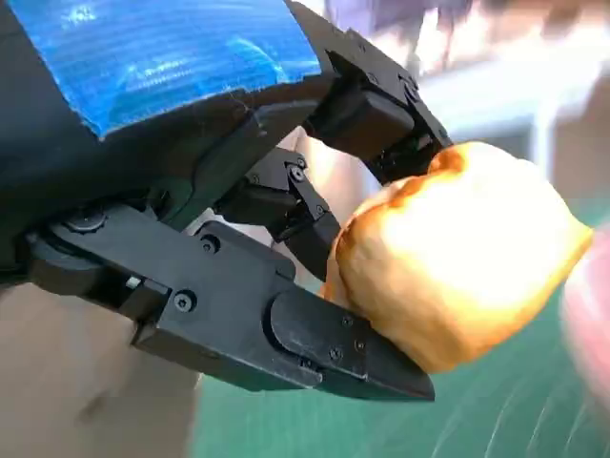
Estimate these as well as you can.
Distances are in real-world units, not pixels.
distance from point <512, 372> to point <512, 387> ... 0.014 m
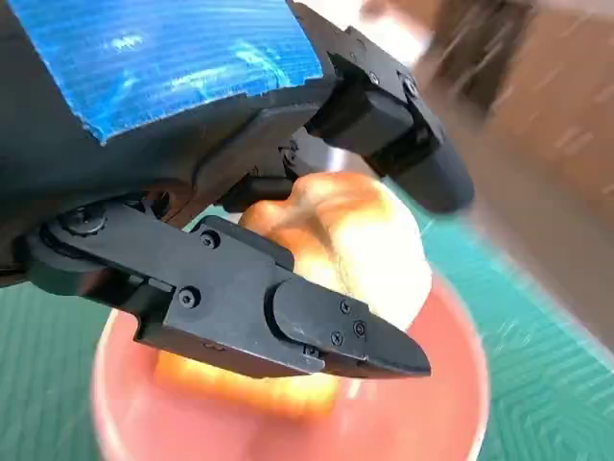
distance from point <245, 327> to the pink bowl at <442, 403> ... 0.170 m
